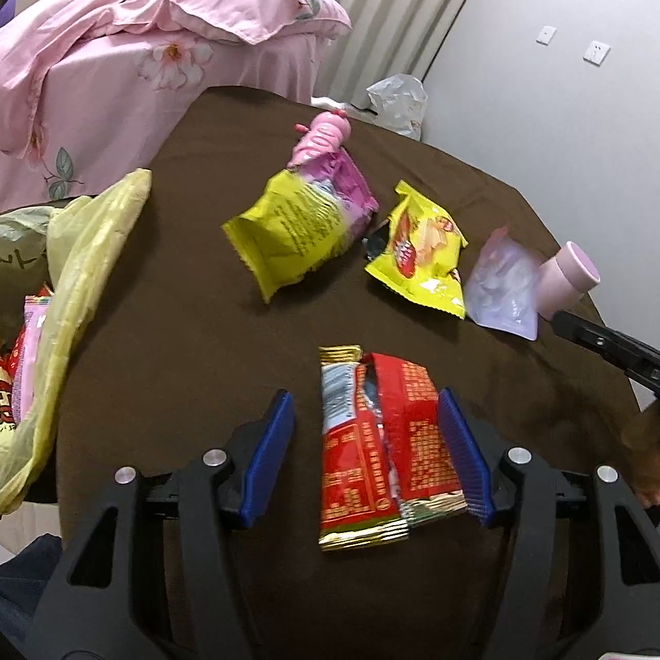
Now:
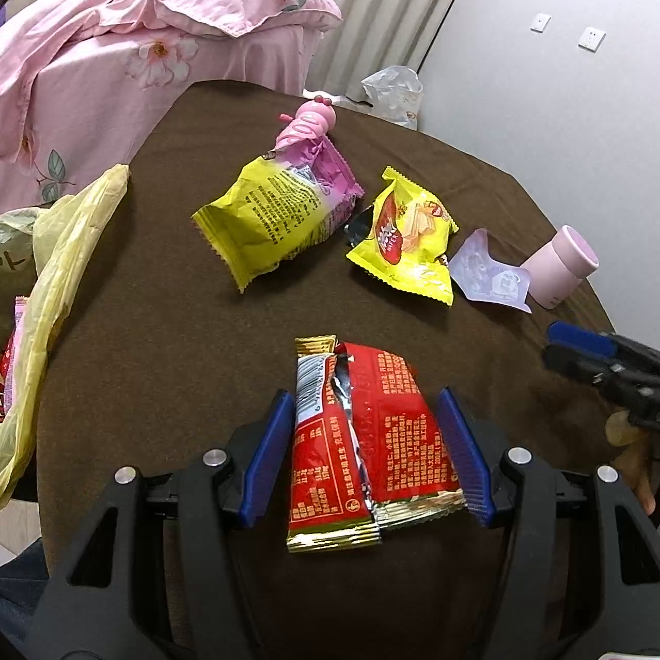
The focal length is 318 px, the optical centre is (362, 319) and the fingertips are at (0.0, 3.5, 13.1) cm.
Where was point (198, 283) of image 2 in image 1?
[225, 292]
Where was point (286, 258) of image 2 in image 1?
[310, 270]
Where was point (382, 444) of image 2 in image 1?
[408, 447]
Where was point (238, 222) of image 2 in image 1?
[266, 235]
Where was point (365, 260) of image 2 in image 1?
[383, 274]
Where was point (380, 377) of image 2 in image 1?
[405, 385]
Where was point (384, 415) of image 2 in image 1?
[409, 420]
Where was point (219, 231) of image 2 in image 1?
[248, 242]
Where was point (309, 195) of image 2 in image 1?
[332, 210]
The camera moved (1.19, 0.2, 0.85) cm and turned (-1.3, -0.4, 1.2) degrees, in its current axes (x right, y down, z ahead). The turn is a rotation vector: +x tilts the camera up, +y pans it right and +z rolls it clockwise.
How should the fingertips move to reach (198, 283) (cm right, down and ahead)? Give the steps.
Match in image 1: (225, 292)
Lens distortion: too large to triangulate
Depth ≈ 13.9 cm
Right of the camera ≈ -8.0 cm
Down from the camera ≈ -1.8 cm
Offset = (right, down, depth) - fingertips = (-8.0, -1.8, 13.9) - (0.0, 3.5, 13.1) = (-8.0, -5.3, 0.8) cm
Between the fingers? no
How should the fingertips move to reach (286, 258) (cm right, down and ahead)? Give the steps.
Match in image 1: (310, 270)
Lens distortion: small
Without the rotation = (310, 270) rotated by (1.3, 0.4, -1.2) degrees = (311, 264)
Parallax in x = 311 - 286 = 25 px
Pixels from centre = 311 - 362 = -51 px
Depth = (focal length · move right - pixels from centre · move ahead) / parallax = (318 · 1.19 - (-51) · 0.85) / 25 = (378.42 - (-43.35)) / 25 = 421.77 / 25 = 16.9 cm
Right of the camera ≈ -4.2 cm
Down from the camera ≈ -3.4 cm
Offset = (right, down, depth) - fingertips = (-4.2, -3.4, 16.9) - (0.0, 3.5, 13.1) = (-4.2, -6.9, 3.8) cm
Between the fingers? no
